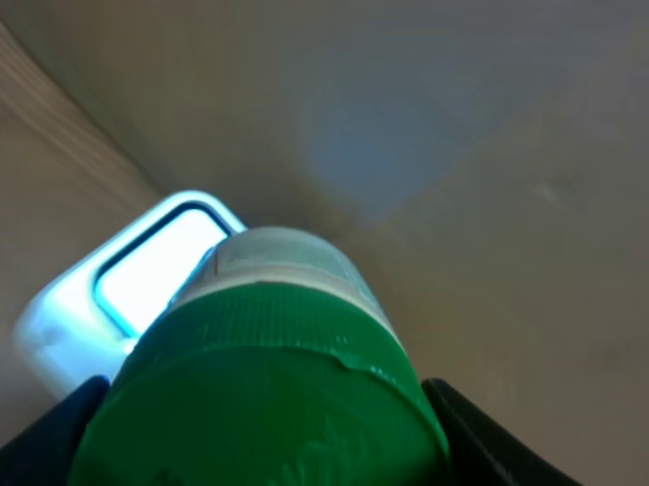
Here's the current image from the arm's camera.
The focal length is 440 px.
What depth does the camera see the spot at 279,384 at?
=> ~2.8in
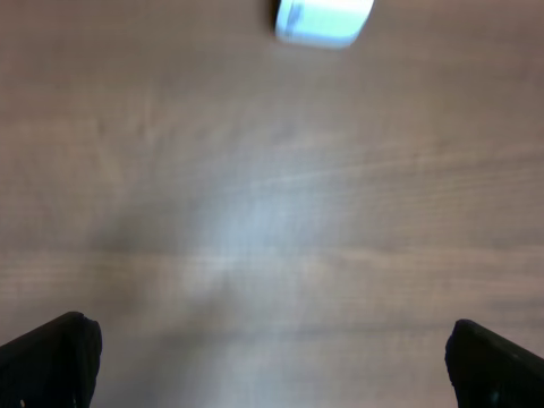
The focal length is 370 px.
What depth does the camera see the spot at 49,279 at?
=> ~12.3in
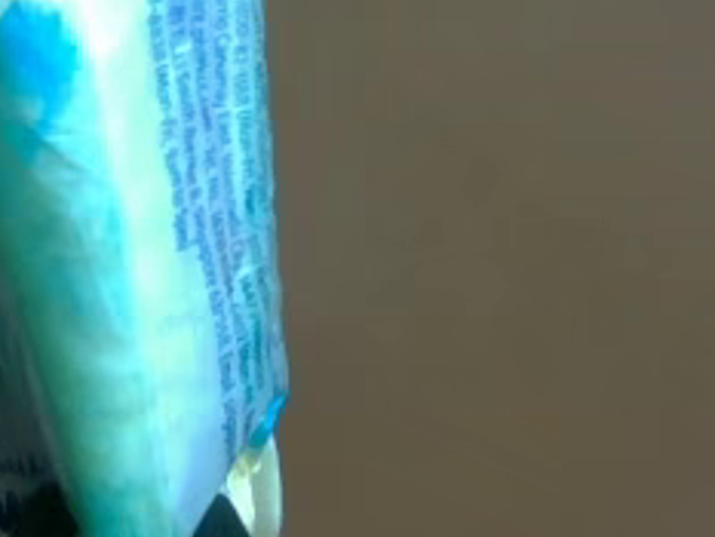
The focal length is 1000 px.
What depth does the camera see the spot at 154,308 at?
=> ~3.0in
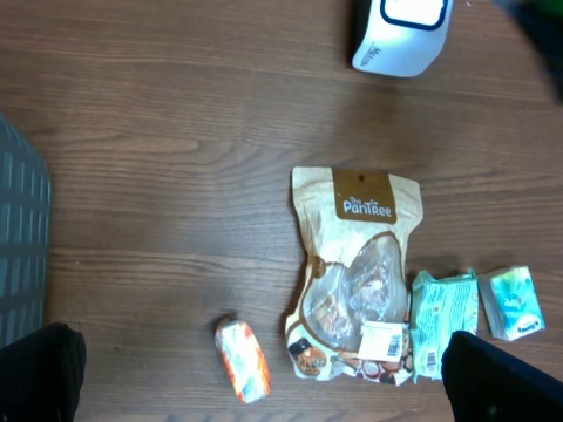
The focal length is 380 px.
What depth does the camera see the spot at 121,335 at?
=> ~14.8in
